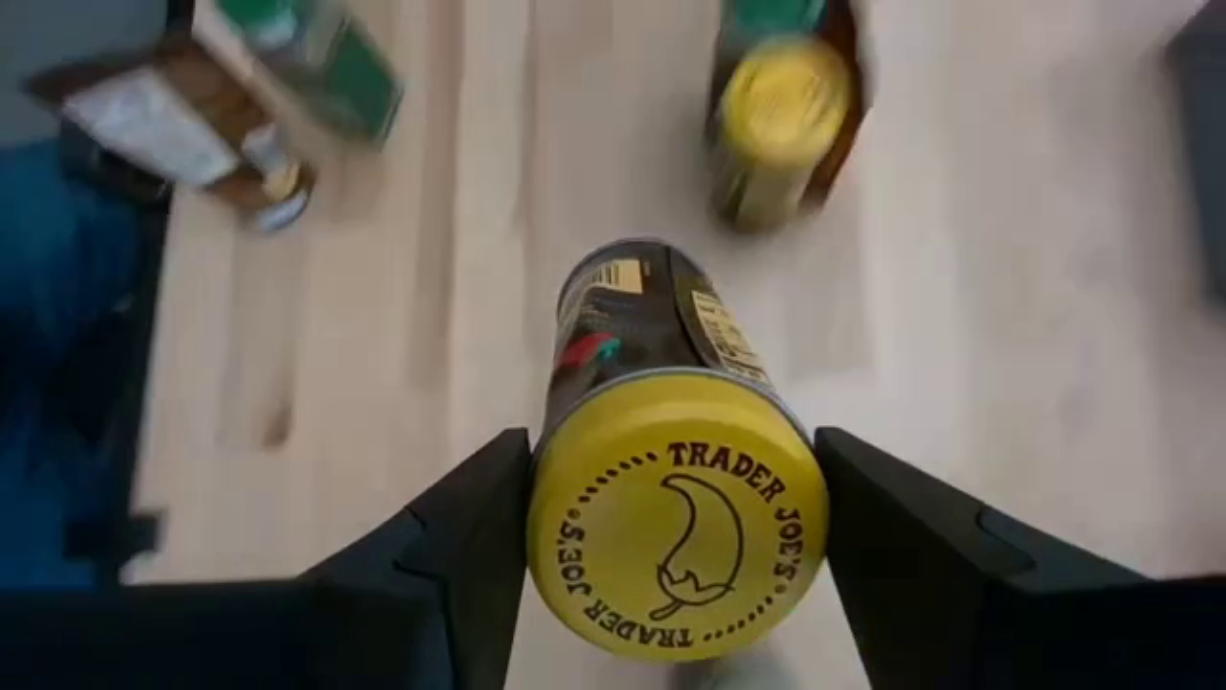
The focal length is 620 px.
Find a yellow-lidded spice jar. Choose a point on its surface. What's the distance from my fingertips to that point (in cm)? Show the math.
Where the fingertips would meet: pixel (676, 453), depth: about 10.9 cm
Yellow-lidded spice jar: pixel (669, 470), depth: about 8.8 cm
Forward = object depth - fingertip depth = 8.8 - 10.9 = -2.1 cm
Right of the fingertips: about -0.3 cm
Down from the fingertips: about -0.1 cm
Straight-line distance = sqrt(forward^2 + right^2 + down^2) = sqrt((-2.1)^2 + (-0.3)^2 + (-0.1)^2) = 2.1 cm
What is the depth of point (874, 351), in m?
0.334
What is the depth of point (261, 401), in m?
0.357
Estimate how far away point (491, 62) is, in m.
0.379
